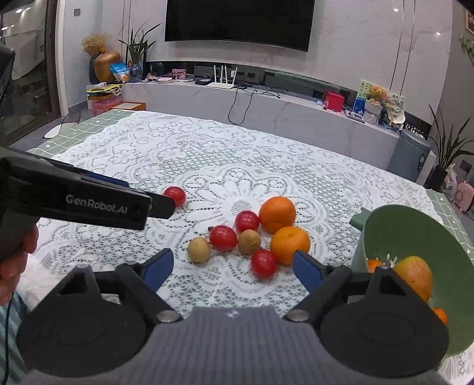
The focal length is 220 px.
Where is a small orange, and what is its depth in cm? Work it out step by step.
Pixel: (288, 240)
Edge pixels: (274, 254), (305, 232)
Apparent span = √((305 − 274)² + (254 − 232)²) = 38 px
Real span ≈ 4.2 cm
Depth = focal length × real span ÷ apparent span = 220 × 4.2 ÷ 38 = 24.3 cm
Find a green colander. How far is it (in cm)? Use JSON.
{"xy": [400, 232], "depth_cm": 22.5}
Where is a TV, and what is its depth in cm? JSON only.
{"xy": [282, 23], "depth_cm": 118.9}
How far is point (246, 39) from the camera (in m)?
1.350
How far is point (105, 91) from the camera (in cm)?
161.7
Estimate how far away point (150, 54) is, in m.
1.726
